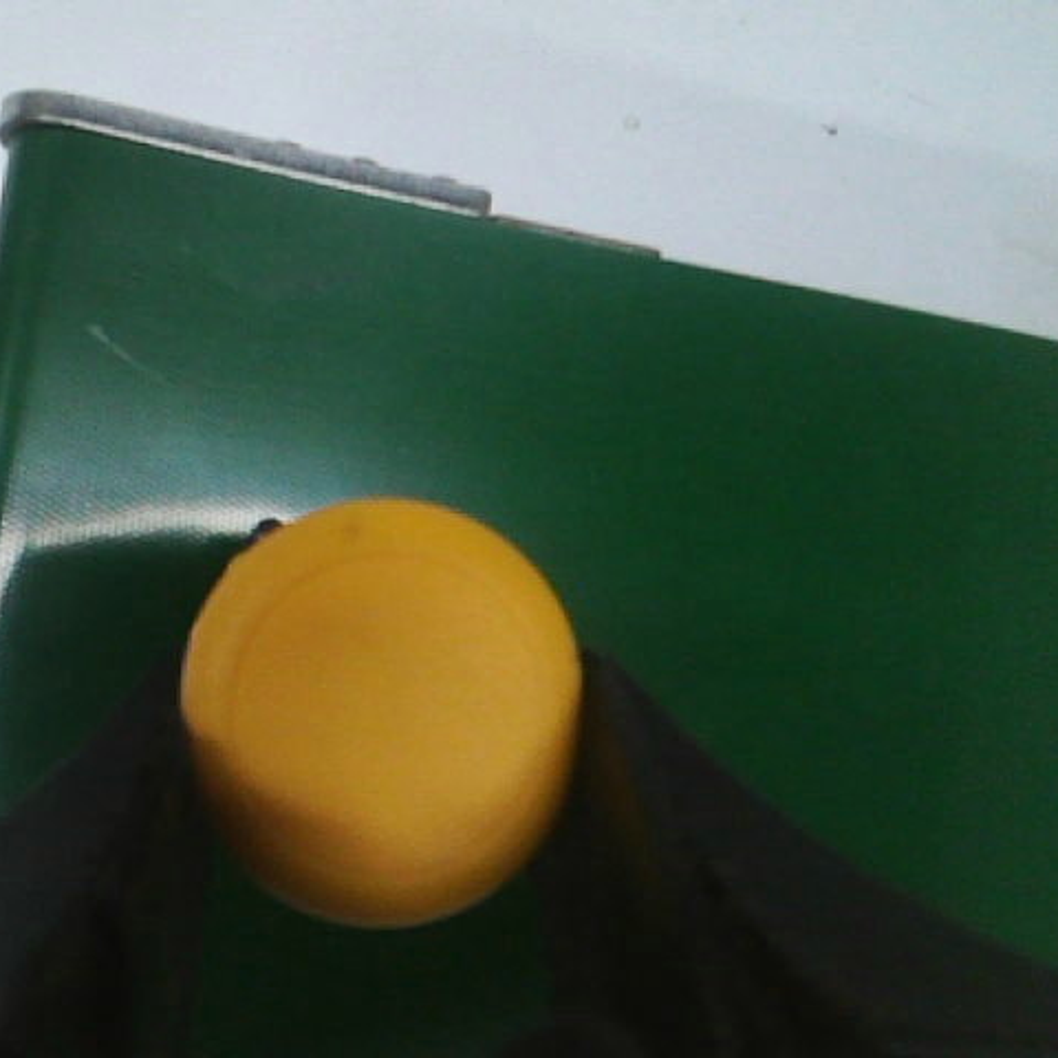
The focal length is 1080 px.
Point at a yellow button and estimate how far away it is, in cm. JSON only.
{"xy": [382, 671], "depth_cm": 10.8}
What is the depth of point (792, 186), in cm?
27.8
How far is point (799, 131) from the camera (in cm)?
28.0
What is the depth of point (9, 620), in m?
0.163
